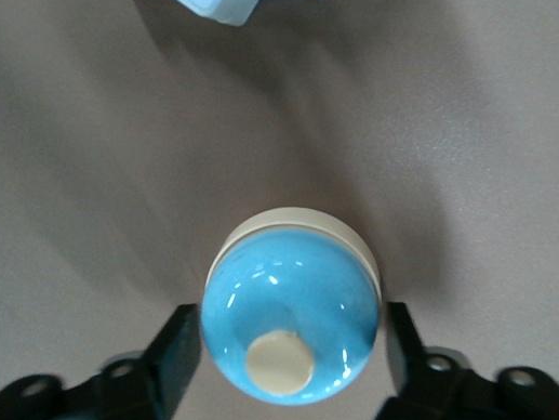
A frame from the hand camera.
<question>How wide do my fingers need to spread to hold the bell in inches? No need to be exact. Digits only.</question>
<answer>2</answer>
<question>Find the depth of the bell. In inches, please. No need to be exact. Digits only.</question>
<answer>5</answer>
